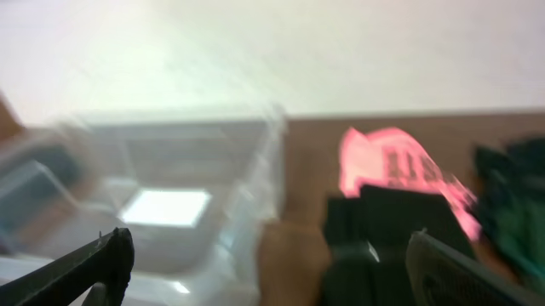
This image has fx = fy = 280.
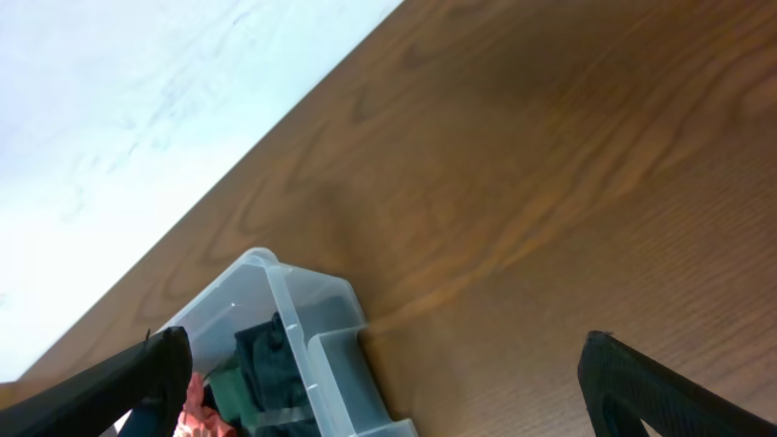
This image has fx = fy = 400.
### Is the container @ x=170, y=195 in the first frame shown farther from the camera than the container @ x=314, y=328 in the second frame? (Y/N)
Y.

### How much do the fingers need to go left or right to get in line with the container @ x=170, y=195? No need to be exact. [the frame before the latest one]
17 cm to the left.

